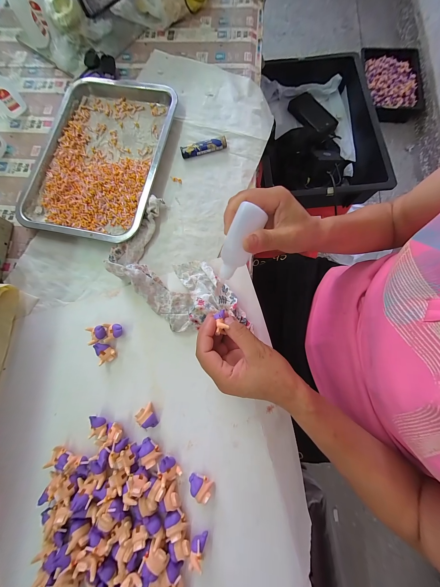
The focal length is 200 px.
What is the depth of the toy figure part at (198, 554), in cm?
23.2
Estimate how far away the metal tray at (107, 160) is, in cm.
35.8
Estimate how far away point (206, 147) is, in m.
0.35
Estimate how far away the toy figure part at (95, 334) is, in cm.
29.7
